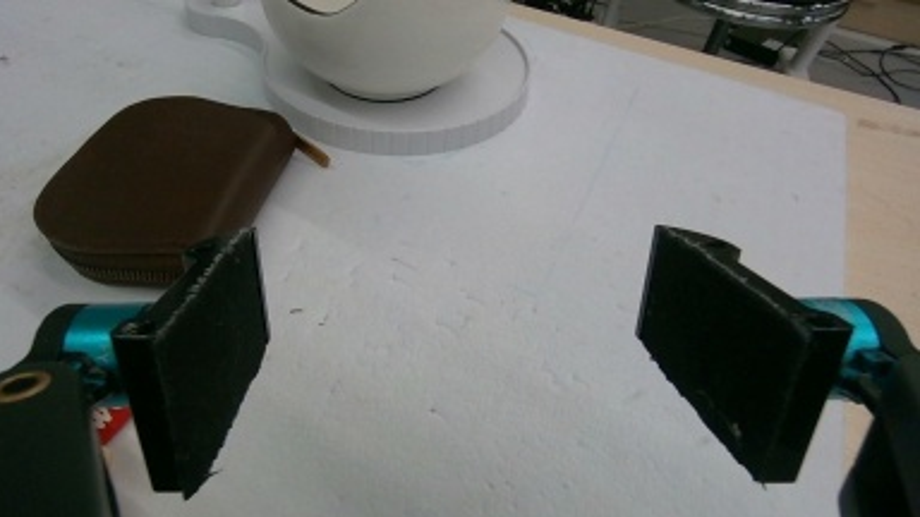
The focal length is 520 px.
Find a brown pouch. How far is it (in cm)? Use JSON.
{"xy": [166, 180], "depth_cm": 22.1}
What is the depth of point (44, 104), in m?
0.304
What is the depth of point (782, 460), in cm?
7.8
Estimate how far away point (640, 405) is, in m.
0.192
